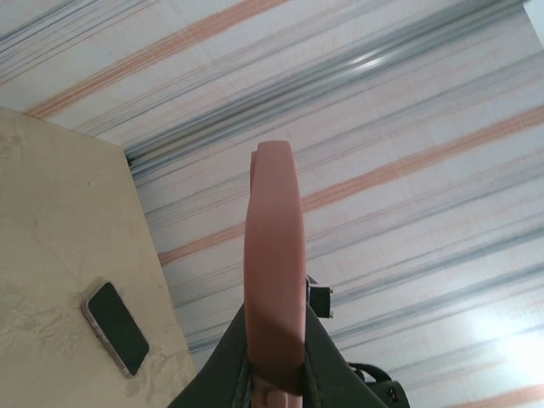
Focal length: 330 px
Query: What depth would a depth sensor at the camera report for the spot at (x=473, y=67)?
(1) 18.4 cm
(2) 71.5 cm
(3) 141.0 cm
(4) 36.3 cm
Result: 2
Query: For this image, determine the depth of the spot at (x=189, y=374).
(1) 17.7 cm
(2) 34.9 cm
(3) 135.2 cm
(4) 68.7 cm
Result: 4
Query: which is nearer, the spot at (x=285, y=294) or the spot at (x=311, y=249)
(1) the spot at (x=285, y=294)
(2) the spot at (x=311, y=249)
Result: 1
